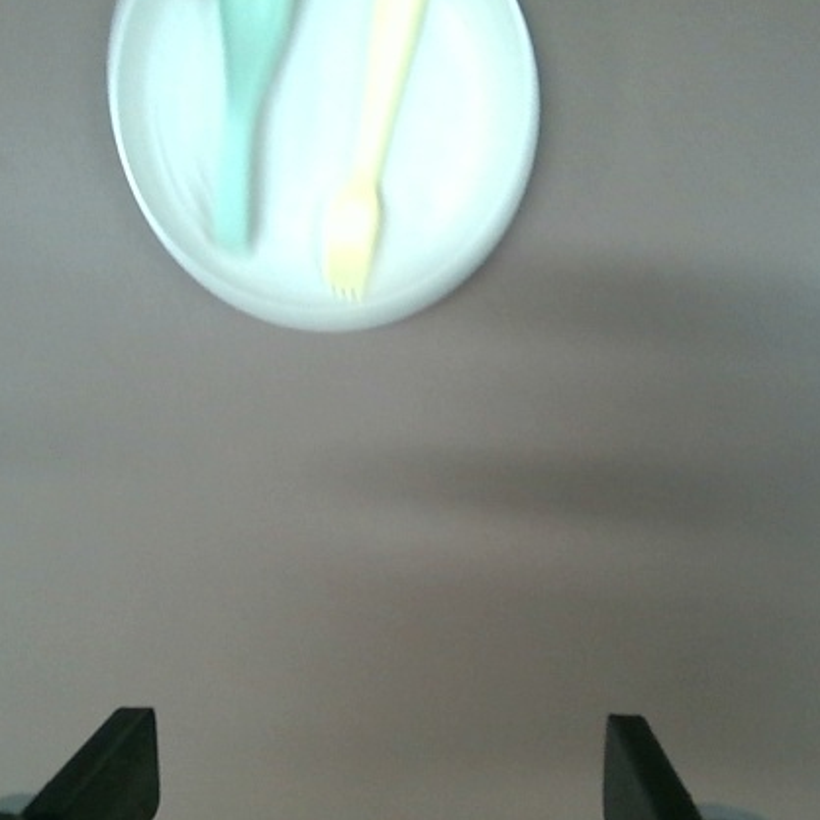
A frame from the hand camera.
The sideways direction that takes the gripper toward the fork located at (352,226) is left.
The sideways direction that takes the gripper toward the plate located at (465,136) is right.
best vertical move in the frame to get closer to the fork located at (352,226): up
